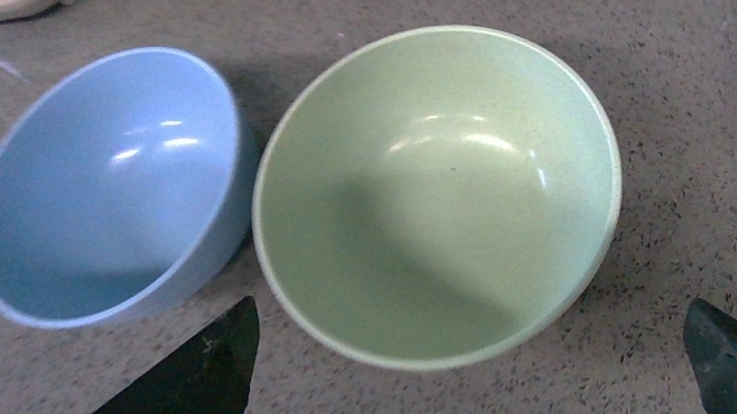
Estimate the camera's range to the green bowl at (438, 188).
23.6 cm

Give me the width of the green bowl at (438, 188), please.
13.0 cm

